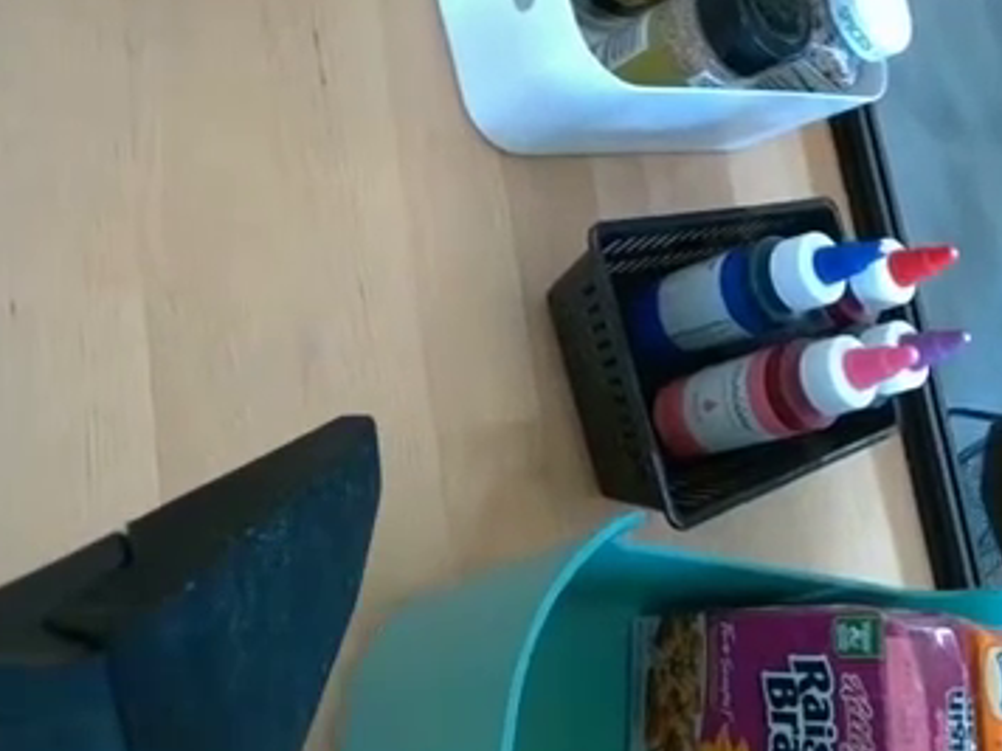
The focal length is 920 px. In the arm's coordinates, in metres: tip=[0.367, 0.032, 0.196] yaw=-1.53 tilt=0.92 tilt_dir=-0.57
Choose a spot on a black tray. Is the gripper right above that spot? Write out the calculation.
Black tray: at (640, 406)
Spot straight below the gripper: (206, 564)
Gap right in the picture ≈ 0.127 m
Gap up in the picture ≈ 0.058 m
Picture right, in the arm's axes = (cos(yaw), sin(yaw)) = (cos(-1.53), sin(-1.53)) = (0.041, -0.999)
Picture up, in the arm's axes = (-sin(yaw), cos(yaw)) = (0.999, 0.041)
Move = gap right × picture right + gap up × picture up = 0.127 × (0.041, -0.999) + 0.058 × (0.999, 0.041) = (0.063, -0.124) m
Target = tip + move = (0.367, 0.032) + (0.063, -0.124) = (0.430, -0.092) m
Length of the move = √(0.063² + (-0.124)²) = 0.139 m
Lined up (within 0.02 m)? 0.139 ≥ 0.02, so no
